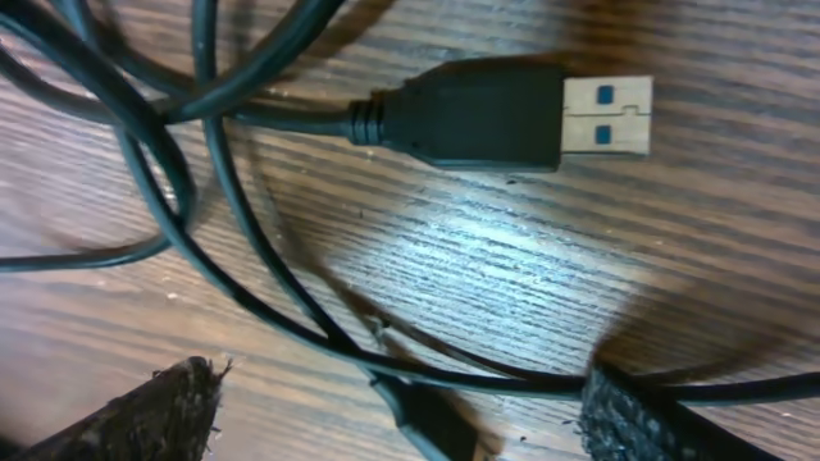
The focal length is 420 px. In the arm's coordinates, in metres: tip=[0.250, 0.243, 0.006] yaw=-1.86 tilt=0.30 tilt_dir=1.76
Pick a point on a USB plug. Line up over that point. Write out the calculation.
USB plug: at (514, 115)
Going straight down, the gripper lands at: (422, 333)
Error right in the image ≈ 0.015 m
Error up in the image ≈ 0.061 m
Image right, in the arm's axes = (cos(yaw), sin(yaw)) = (cos(-1.86), sin(-1.86)) = (-0.285, -0.958)
Image up, in the arm's axes = (-sin(yaw), cos(yaw)) = (0.958, -0.285)
Move = error right × image right + error up × image up = 0.015 × (-0.285, -0.958) + 0.061 × (0.958, -0.285) = (0.054, -0.032) m
Goal = tip + move = (0.250, 0.243) + (0.054, -0.032) = (0.304, 0.211) m
Distance to move = √(0.054² + (-0.032)²) = 0.063 m
Lined up before moving (within 0.02 m)? 0.063 ≥ 0.02, so no
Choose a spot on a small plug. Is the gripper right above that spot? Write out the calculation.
Small plug: at (429, 423)
Going straight down, the gripper lands at: (422, 333)
Error right in the image ≈ 0.005 m
Error up in the image ≈ -0.026 m
Image right, in the arm's axes = (cos(yaw), sin(yaw)) = (cos(-1.86), sin(-1.86)) = (-0.285, -0.958)
Image up, in the arm's axes = (-sin(yaw), cos(yaw)) = (0.958, -0.285)
Move = error right × image right + error up × image up = 0.005 × (-0.285, -0.958) + (-0.026) × (0.958, -0.285) = (-0.026, 0.003) m
Goal = tip + move = (0.250, 0.243) + (-0.026, 0.003) = (0.224, 0.246) m
Distance to move = √((-0.026)² + 0.003²) = 0.026 m
Lined up (within 0.02 m)? 0.026 ≥ 0.02, so no
